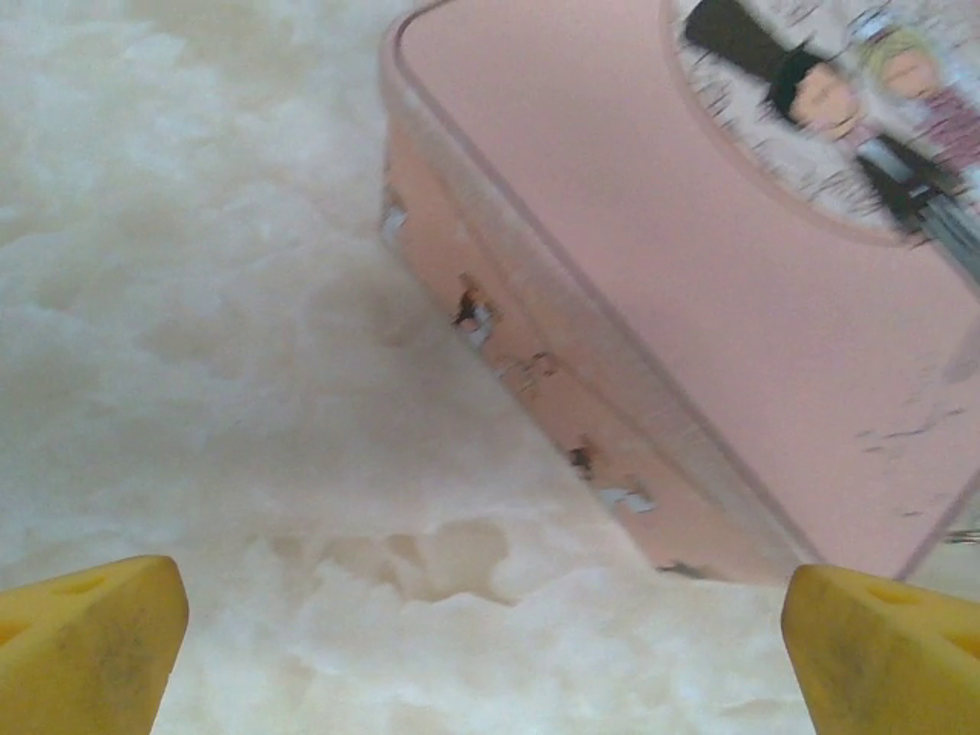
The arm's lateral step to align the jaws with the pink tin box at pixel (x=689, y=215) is 50 millimetres to the right.
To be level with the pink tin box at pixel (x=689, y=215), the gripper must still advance 80 millimetres.
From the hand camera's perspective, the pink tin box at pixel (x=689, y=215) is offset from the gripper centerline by 42 millimetres up.
